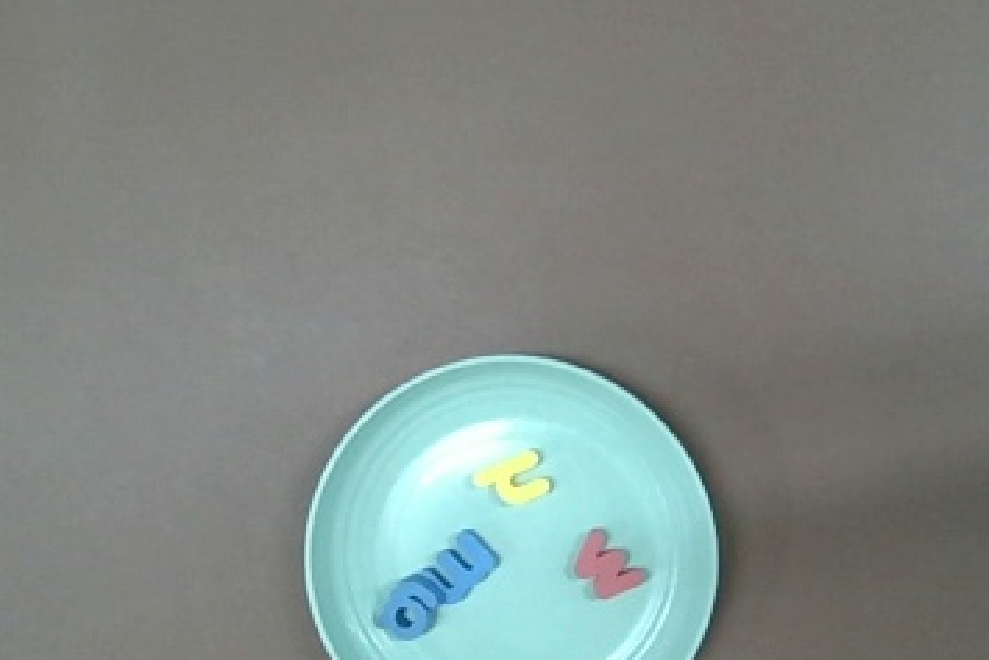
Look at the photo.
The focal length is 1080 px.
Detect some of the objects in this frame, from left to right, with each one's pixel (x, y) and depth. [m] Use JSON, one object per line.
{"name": "blue letter", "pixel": [413, 605], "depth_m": 0.535}
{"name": "blue letter", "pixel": [469, 561], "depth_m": 0.539}
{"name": "yellow letter", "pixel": [502, 477], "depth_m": 0.538}
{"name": "red letter", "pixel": [611, 572], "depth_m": 0.538}

